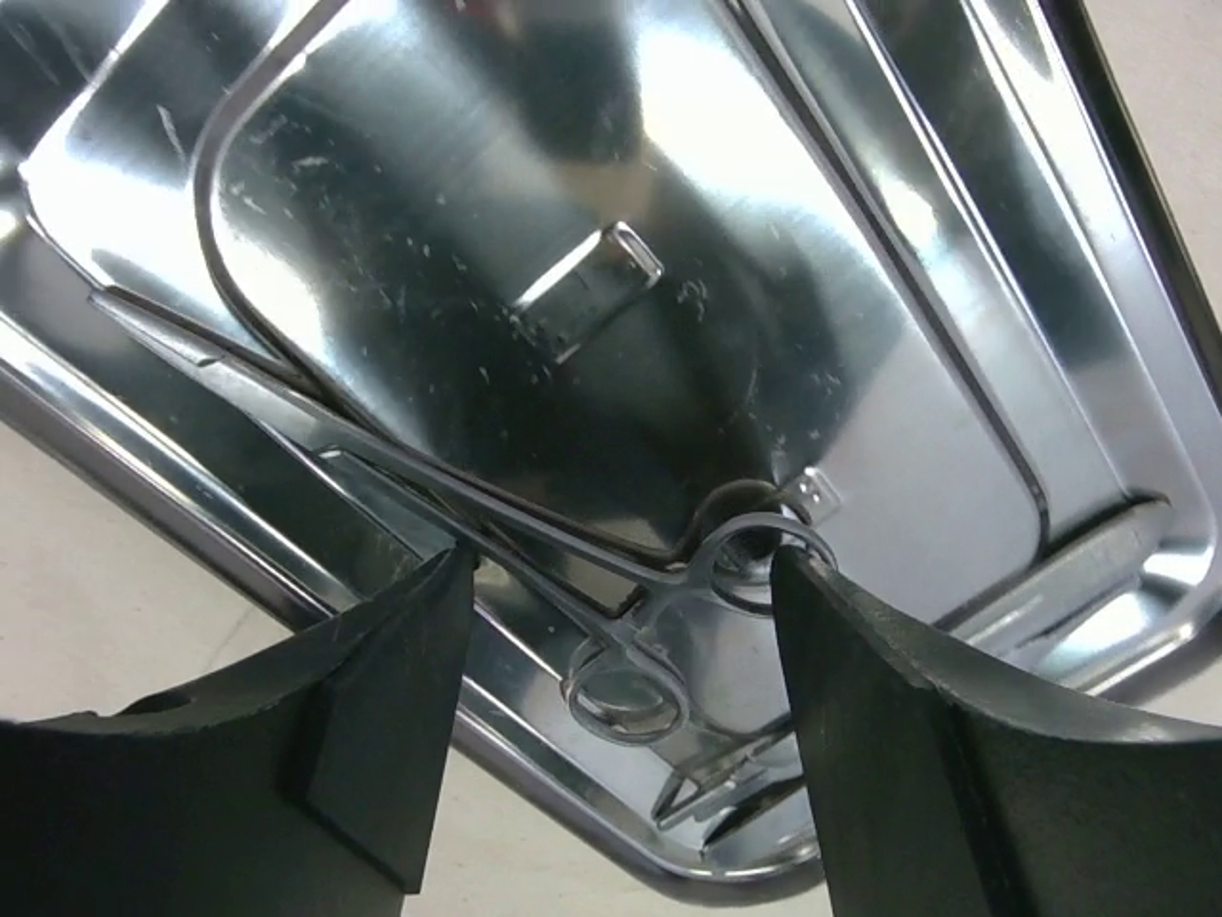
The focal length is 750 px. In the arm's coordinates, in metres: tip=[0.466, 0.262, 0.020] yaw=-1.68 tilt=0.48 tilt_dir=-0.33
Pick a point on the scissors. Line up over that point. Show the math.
Scissors: pixel (329, 444)
Going straight down, the gripper lands at: (618, 555)
Gap right in the picture: about -0.052 m
Gap up in the picture: about 0.027 m
Picture right, in the arm's axes = (cos(yaw), sin(yaw)) = (cos(-1.68), sin(-1.68)) = (-0.109, -0.994)
Picture up, in the arm's axes = (-sin(yaw), cos(yaw)) = (0.994, -0.109)
Move = gap right * picture right + gap up * picture up = -0.052 * (-0.109, -0.994) + 0.027 * (0.994, -0.109) = (0.033, 0.049) m
New position = tip + move = (0.466, 0.262) + (0.033, 0.049) = (0.499, 0.311) m
Distance to move = sqrt(0.033^2 + 0.049^2) = 0.059 m
Already lined up (within 0.02 m)? 0.059 >= 0.02, so no
